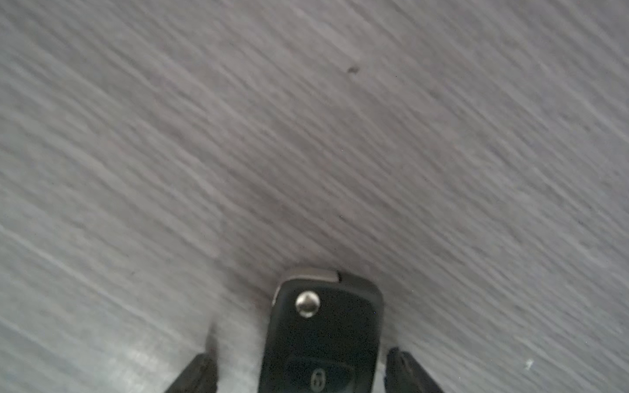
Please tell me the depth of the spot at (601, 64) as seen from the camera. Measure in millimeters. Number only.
102

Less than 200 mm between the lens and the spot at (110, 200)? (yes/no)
yes

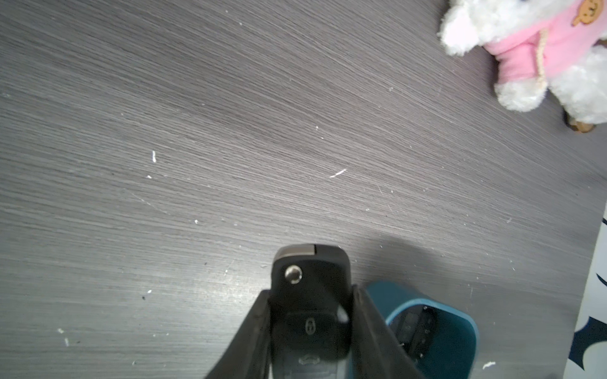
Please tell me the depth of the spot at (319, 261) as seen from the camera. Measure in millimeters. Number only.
76

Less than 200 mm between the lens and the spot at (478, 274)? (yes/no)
no

